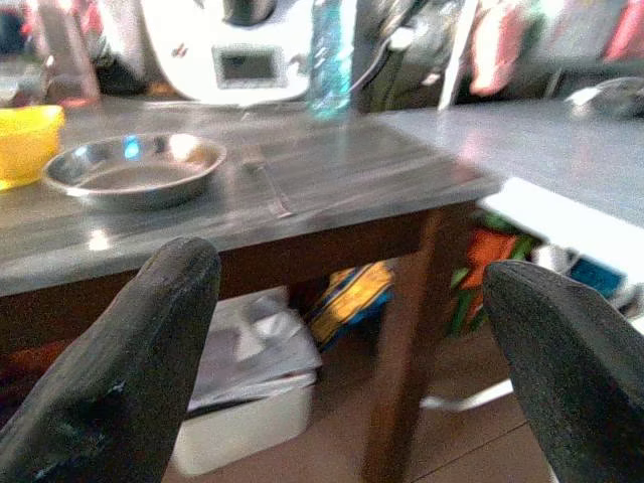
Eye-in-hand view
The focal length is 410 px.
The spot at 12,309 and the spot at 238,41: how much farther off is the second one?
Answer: 40.1 cm.
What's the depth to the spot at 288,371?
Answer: 79.7 cm.
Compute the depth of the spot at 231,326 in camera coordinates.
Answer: 87.7 cm.
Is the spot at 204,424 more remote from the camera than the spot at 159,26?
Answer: Yes.
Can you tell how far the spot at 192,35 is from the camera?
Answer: 66.6 cm.
